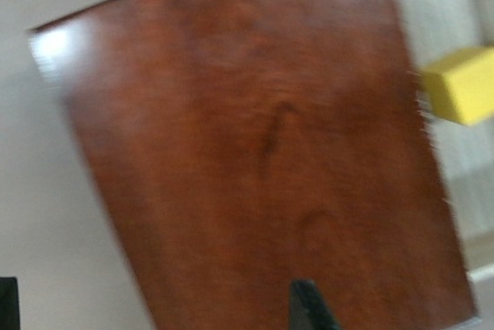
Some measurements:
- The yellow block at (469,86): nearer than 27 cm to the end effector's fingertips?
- Nope.
